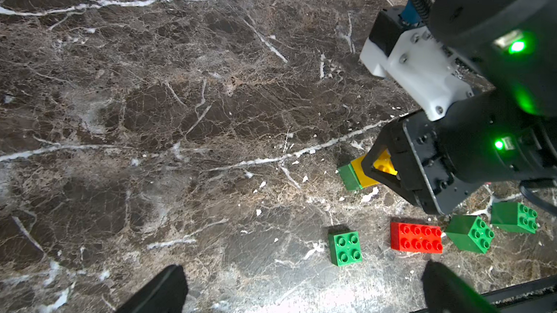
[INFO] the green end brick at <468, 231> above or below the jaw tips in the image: above
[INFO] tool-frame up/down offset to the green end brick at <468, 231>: down 16.0 cm
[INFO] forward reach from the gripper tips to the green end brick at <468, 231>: 16.8 cm
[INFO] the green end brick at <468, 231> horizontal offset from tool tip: right 21.8 cm
